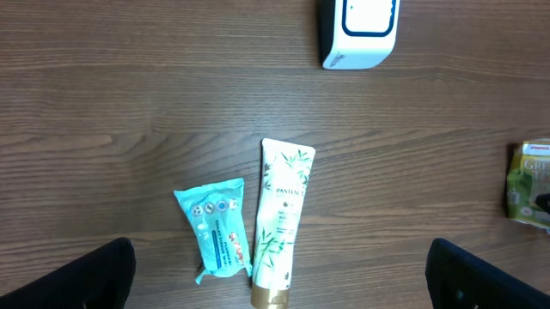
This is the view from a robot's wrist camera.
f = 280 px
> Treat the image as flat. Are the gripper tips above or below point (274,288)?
Above
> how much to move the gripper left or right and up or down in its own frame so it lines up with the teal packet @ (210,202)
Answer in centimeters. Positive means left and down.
[8.2, 13.4]
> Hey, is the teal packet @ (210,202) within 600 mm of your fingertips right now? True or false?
True
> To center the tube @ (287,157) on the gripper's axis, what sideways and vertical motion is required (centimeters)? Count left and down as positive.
[-1.4, 9.4]
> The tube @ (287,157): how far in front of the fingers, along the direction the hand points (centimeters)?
26.3
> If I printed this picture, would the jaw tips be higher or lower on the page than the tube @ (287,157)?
Lower
